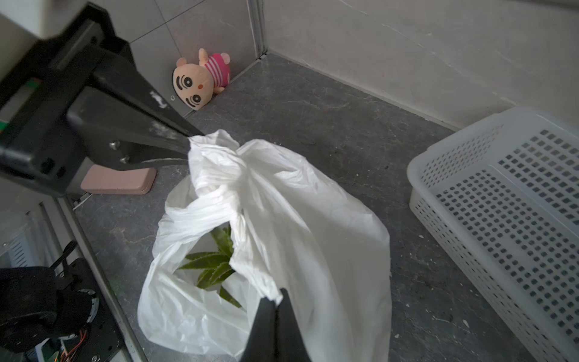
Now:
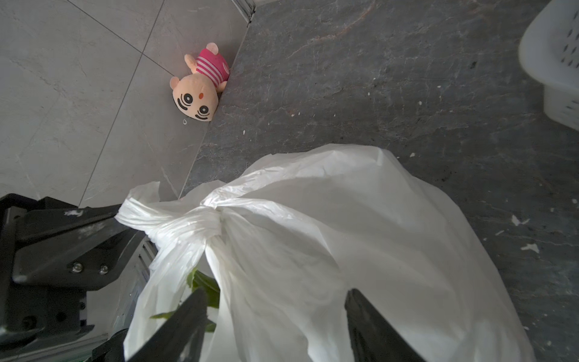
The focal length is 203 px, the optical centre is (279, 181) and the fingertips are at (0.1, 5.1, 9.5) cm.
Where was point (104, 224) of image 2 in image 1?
[176, 137]
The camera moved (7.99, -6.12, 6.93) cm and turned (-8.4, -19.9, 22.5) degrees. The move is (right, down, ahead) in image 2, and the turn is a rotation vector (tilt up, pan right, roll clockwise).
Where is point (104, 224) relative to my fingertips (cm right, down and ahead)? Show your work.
Match in image 1: (176, 137)
Lens distortion: small
Corrected for the turn = (176, 137) rotated by (8.4, 19.9, -22.5) degrees = (238, 139)
Disparity in x = 238 - 104 = 134 px
Pixels from centre = 238 - 279 = -41 px
Depth = (focal length · move right - pixels from centre · move ahead) / disparity = (203 · 7.99 - (-41) · 6.93) / 134 = (1621.97 - (-284.13)) / 134 = 1906.1 / 134 = 14.2 cm
Right of the camera ≈ -12.2 cm
Down from the camera ≈ 2.8 cm
Offset = (right, down, depth) - fingertips = (-12.2, 2.8, 14.2) - (0.1, 5.1, 9.5) = (-12.3, -2.3, 4.7) cm
Would the fingertips close on that exact spot? no
